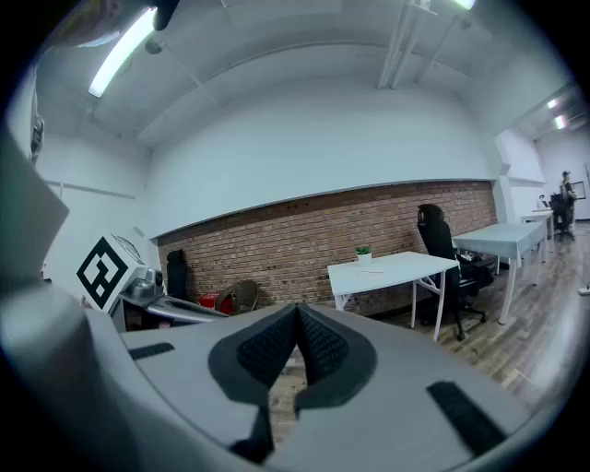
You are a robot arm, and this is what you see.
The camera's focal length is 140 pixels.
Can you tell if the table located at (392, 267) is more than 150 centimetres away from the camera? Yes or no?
No
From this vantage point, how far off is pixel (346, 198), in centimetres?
From the viewpoint of this photo, pixel (346, 198) is 136.9 centimetres away.
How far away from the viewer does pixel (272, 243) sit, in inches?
From the viewpoint of this photo, pixel (272, 243) is 58.3 inches away.
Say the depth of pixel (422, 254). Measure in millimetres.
Pixel (422, 254) sits 902 millimetres from the camera.
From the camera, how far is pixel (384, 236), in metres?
Pixel (384, 236) has a depth from the camera of 1.307 metres.
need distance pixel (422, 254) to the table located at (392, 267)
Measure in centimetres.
The table located at (392, 267) lies at a distance from pixel (422, 254) of about 39.1 centimetres.
